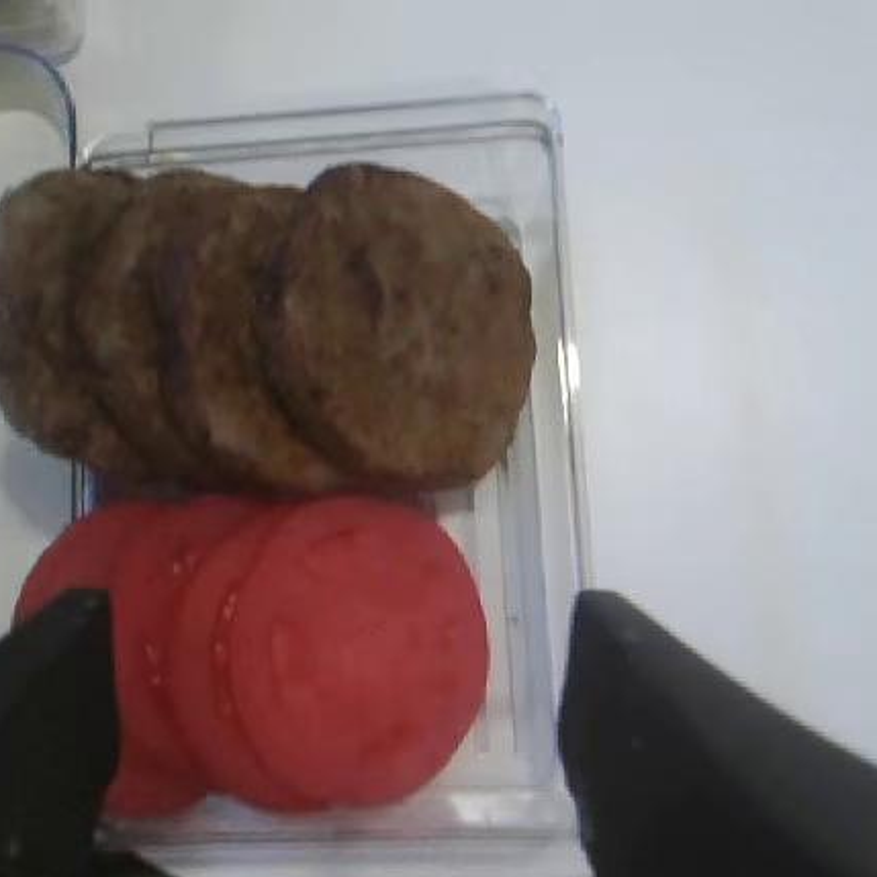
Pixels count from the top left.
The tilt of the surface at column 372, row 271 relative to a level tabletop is 42°.
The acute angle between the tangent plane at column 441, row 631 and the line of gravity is 54°.
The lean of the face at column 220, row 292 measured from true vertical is 40°.
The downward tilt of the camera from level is 80°.
